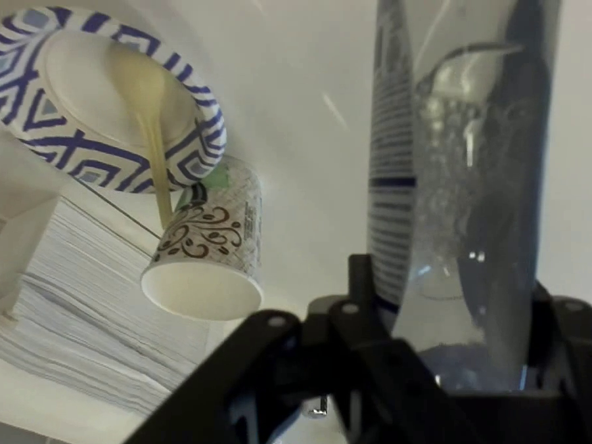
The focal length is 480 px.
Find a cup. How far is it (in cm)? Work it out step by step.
Location: (200, 284)
Endpoints: (200, 182), (202, 319)
Apparent size = sqrt((202 - 200)^2 + (319 - 182)^2) = 137 px
Physical size: about 10.8 cm
Distance = focal length * physical size / apparent size = 480 * 10.8 / 137 = 37.8 cm
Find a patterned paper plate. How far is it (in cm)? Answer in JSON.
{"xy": [104, 159], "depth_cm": 38.0}
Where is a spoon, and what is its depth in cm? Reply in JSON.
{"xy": [139, 76], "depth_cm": 32.6}
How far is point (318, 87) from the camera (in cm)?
34.5
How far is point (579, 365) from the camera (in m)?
0.10
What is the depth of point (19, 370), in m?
0.35
